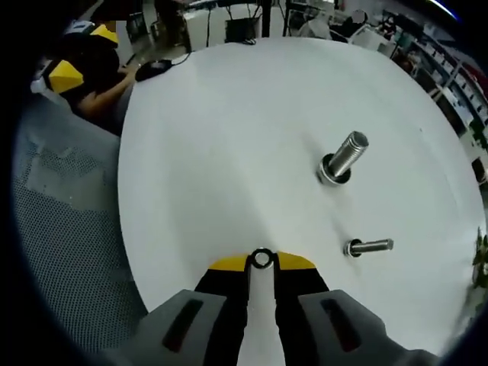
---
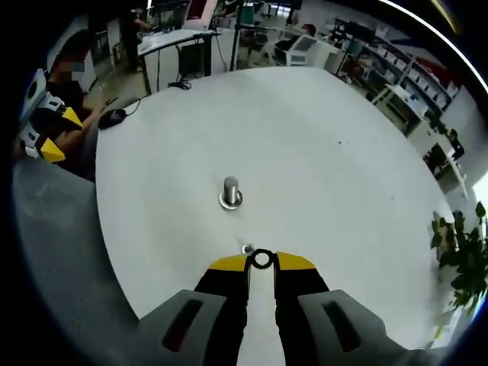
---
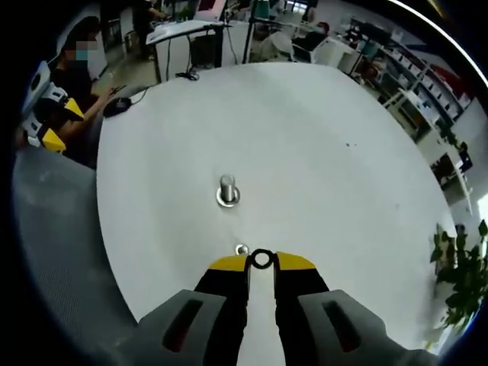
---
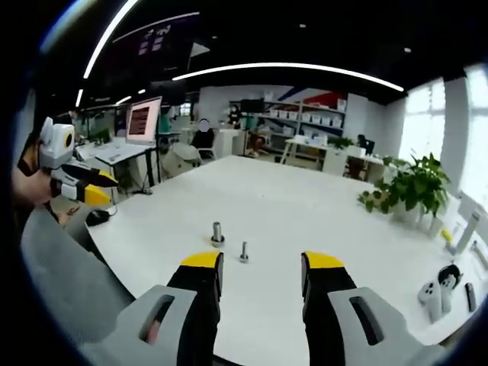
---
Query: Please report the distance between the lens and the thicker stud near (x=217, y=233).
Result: 0.375 m
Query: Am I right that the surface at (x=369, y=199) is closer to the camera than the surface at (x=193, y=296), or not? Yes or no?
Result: no
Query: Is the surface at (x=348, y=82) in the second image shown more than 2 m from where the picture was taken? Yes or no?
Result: yes
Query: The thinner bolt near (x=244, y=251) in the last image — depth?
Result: 0.342 m
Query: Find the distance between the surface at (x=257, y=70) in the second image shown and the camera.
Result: 0.566 m
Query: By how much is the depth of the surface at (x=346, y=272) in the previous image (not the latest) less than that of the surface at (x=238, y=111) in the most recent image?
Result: 4.659 m
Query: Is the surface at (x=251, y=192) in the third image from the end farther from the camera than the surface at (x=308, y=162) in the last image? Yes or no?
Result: no
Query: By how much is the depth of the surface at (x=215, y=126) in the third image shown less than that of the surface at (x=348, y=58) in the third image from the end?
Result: 2.354 m
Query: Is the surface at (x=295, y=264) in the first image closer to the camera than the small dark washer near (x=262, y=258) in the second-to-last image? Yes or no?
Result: yes
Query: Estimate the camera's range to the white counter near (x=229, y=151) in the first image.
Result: 0.178 m
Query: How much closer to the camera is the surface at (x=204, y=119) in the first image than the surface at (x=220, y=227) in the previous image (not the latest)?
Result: 0.032 m
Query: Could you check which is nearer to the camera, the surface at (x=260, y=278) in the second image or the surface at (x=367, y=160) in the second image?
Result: the surface at (x=260, y=278) in the second image
